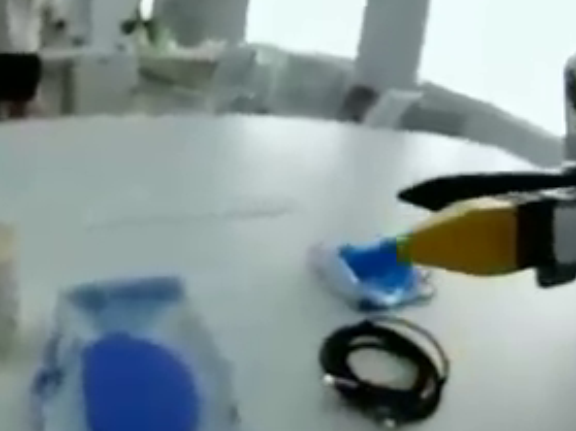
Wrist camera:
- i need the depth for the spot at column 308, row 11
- From where the picture was taken, the spot at column 308, row 11 is about 3.66 m away.
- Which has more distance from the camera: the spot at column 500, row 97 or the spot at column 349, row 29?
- Of the spot at column 349, row 29 and the spot at column 500, row 97, the one farther from the camera is the spot at column 349, row 29.
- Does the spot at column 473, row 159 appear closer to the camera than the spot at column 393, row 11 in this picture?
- Yes
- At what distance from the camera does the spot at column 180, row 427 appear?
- In this image, the depth of the spot at column 180, row 427 is roughly 0.24 m.
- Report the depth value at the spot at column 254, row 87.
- In camera coordinates, the spot at column 254, row 87 has a depth of 2.66 m.
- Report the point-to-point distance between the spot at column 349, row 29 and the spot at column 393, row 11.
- The Euclidean distance from the spot at column 349, row 29 to the spot at column 393, row 11 measures 0.53 m.
